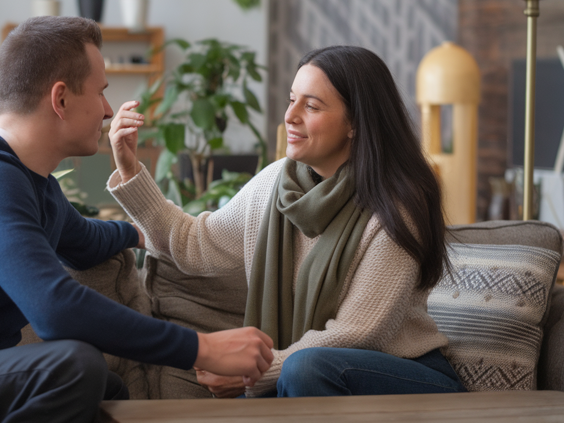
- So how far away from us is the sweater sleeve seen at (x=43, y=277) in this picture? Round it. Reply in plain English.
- Close to 167 cm.
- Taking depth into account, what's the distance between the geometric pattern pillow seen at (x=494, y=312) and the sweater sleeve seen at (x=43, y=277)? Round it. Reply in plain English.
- About 104 cm apart.
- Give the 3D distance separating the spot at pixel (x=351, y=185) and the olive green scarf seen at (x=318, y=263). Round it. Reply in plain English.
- It comes to 17 cm.
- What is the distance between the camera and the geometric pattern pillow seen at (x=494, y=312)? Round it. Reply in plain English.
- About 222 cm.
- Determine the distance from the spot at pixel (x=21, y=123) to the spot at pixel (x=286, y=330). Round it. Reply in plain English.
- My estimate is 69 cm.
